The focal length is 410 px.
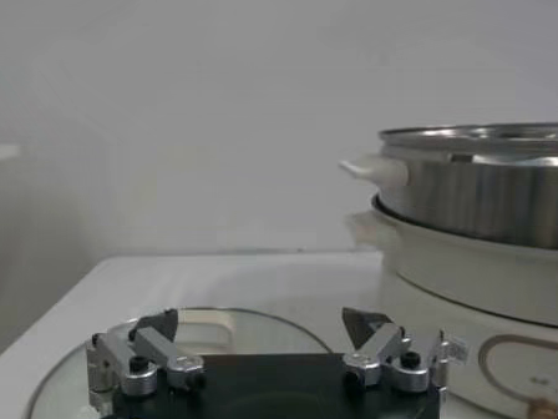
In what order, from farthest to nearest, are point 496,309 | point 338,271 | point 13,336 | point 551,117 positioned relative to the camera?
1. point 13,336
2. point 551,117
3. point 338,271
4. point 496,309

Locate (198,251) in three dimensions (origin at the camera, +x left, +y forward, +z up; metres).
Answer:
(0.147, 0.735, -0.076)

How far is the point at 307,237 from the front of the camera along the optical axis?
0.736 meters

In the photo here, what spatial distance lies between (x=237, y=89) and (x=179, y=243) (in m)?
0.286

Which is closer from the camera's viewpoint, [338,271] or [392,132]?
[392,132]

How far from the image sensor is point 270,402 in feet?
0.478

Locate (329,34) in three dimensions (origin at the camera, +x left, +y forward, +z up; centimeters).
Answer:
(-7.7, 66.4, 27.4)

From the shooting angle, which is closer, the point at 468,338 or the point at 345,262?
the point at 468,338

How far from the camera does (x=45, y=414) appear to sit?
0.323m

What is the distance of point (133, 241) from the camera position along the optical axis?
2.386 feet

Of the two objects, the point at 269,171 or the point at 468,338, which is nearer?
the point at 468,338

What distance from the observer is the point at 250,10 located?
651 millimetres

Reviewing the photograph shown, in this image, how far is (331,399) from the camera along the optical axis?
14.9 centimetres

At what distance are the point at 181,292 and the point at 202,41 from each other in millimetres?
396

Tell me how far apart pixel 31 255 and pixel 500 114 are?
850 millimetres

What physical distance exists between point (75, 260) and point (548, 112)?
2.771ft

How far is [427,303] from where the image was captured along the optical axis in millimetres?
350

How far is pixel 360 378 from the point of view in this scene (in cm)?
15.9

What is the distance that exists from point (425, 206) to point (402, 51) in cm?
42.2

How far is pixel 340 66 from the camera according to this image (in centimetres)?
67.5

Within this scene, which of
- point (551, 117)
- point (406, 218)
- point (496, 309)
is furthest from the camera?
point (551, 117)

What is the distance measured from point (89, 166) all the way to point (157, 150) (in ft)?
0.417

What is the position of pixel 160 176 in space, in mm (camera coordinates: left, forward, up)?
(208, 702, 57)
